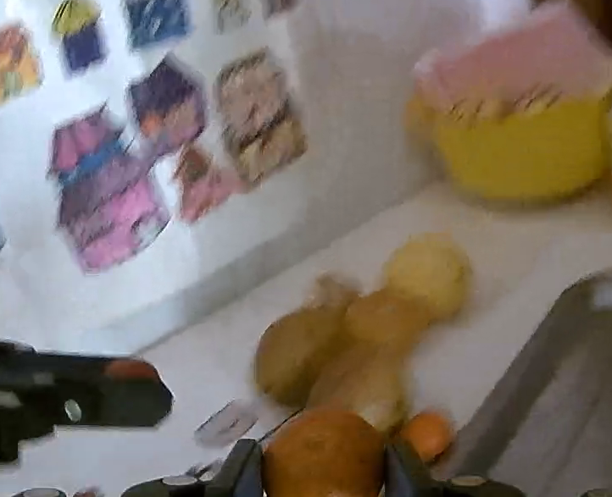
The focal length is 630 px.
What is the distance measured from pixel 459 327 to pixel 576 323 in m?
0.079

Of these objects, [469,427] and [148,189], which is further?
[148,189]

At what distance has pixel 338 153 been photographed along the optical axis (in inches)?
22.04

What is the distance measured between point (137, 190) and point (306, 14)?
210mm

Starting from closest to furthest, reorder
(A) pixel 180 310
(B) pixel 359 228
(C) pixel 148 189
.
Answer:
(C) pixel 148 189 < (A) pixel 180 310 < (B) pixel 359 228

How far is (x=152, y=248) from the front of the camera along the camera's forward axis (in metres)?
0.459

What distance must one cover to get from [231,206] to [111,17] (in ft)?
0.567

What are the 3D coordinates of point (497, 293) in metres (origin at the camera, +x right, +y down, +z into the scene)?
(0.135, 0.030, 0.432)

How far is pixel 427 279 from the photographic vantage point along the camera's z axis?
1.303 ft

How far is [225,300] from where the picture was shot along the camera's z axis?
1.693ft

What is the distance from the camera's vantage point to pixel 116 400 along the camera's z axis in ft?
0.552

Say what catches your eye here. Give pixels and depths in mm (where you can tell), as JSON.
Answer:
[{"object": "yellow bowl", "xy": [520, 144], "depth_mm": 477}, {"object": "small orange", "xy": [427, 433]}]

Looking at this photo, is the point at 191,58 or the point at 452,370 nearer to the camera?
the point at 452,370

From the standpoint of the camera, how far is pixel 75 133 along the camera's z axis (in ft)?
1.334

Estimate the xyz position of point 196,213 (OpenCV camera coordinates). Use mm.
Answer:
(-82, -27, 472)

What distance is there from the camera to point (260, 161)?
0.504m

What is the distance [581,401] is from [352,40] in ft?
1.235

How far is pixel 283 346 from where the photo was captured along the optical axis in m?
0.361
